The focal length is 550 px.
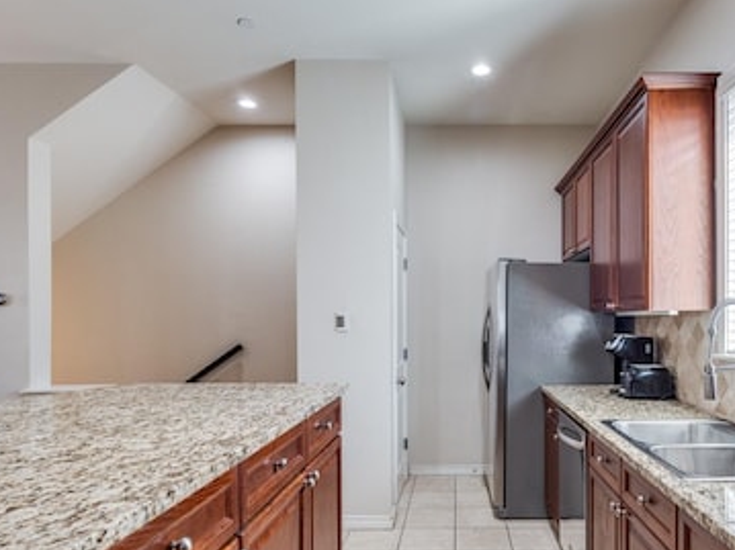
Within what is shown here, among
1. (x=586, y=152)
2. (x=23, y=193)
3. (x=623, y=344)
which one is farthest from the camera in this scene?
(x=23, y=193)

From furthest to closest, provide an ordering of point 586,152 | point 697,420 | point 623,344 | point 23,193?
point 23,193, point 586,152, point 623,344, point 697,420

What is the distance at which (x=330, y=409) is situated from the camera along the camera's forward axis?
84.4 inches

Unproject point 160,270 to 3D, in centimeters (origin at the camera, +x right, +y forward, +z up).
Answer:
(-170, 513, 1)

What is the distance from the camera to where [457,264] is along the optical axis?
14.5 ft

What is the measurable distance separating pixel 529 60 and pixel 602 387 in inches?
80.8

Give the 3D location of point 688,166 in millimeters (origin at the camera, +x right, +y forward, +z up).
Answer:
(1420, 2243, 479)

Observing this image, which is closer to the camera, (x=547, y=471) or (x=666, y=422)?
(x=666, y=422)

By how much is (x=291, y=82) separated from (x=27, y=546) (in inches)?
147

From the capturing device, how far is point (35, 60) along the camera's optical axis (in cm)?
405

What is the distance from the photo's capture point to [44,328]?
13.6 feet

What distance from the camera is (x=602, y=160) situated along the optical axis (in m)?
2.96

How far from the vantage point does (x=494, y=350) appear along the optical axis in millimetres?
3391

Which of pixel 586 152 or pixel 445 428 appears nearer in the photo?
pixel 586 152

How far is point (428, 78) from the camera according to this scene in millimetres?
3731

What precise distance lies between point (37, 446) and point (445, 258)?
3.47 metres

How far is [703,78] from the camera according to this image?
2211mm

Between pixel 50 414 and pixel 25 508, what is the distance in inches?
37.5

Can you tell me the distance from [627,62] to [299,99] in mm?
2034

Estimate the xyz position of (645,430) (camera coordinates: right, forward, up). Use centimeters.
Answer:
(111, 198, -62)

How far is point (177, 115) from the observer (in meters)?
4.62

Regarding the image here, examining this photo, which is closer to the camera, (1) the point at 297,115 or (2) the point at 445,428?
(1) the point at 297,115

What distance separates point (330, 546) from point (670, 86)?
7.70ft
